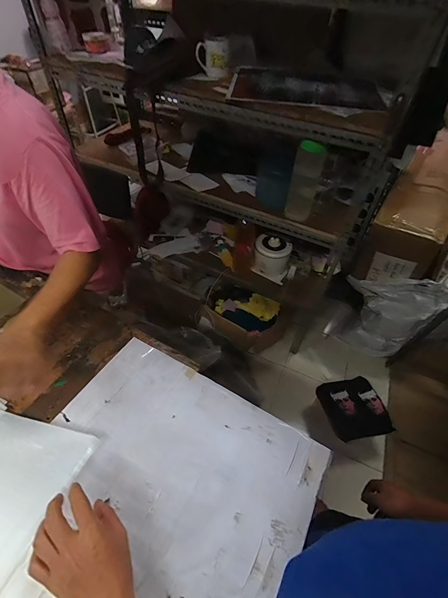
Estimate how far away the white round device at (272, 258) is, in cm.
134.3
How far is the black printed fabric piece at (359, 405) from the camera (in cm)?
122.5
